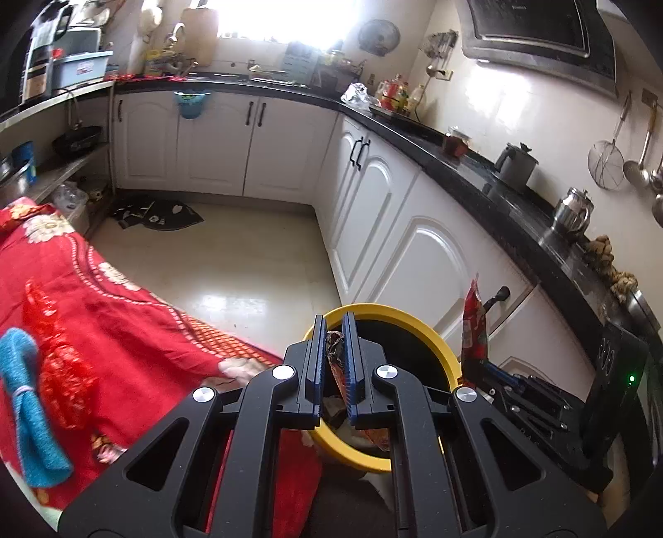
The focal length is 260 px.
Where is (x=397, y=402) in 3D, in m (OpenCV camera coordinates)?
(0.020, 0.042, 0.067)

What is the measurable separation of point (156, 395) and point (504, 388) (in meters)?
0.292

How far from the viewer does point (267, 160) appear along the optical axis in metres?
1.264

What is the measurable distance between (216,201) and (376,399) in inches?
59.51

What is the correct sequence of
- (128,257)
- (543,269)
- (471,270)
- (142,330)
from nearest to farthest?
(142,330) < (543,269) < (471,270) < (128,257)

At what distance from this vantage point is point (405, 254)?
61.0 centimetres

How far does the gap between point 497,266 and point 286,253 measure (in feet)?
3.415

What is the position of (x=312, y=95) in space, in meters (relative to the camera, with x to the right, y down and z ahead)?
(-0.098, -0.851, 1.092)

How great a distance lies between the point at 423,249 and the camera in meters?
0.544

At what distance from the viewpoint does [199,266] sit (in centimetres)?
102.9

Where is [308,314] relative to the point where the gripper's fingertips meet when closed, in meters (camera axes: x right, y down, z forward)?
(-0.091, 0.172, 0.889)

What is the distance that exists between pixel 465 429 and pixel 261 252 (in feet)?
4.040

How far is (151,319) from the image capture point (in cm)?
22.3

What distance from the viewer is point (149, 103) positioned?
33.55 inches

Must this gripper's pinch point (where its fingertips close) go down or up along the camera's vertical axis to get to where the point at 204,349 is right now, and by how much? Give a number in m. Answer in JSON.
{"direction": "down", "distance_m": 0.051}

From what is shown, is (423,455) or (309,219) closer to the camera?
(423,455)

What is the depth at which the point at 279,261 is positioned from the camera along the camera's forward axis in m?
1.206

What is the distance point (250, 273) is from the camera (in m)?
1.098

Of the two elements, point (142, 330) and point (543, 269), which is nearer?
point (142, 330)

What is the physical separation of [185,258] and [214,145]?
0.603 m

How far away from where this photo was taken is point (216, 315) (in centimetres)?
88.4

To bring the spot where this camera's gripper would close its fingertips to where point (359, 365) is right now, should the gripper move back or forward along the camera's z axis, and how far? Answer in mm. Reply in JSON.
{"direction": "back", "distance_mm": 45}

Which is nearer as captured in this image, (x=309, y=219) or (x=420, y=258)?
(x=420, y=258)

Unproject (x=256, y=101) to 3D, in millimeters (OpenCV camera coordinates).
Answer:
(-367, -791, 1026)

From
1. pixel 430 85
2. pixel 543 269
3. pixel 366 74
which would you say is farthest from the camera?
pixel 366 74

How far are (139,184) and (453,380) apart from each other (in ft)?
5.477

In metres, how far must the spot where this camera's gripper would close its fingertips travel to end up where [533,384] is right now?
0.196
